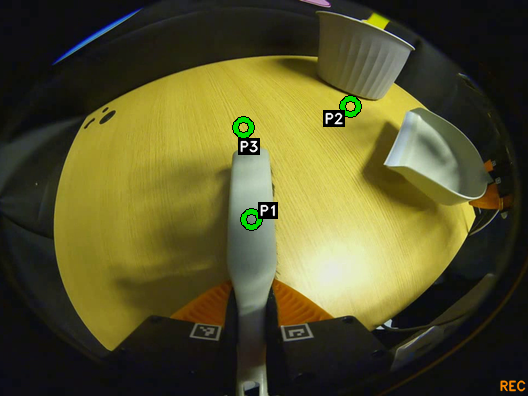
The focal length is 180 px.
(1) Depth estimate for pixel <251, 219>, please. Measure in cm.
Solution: Approx. 12.5 cm.
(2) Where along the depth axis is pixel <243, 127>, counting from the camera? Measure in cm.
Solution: Approx. 23.8 cm.
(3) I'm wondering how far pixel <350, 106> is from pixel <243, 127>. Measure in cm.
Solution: Approx. 21.7 cm.
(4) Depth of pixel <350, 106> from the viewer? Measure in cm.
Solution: Approx. 26.6 cm.
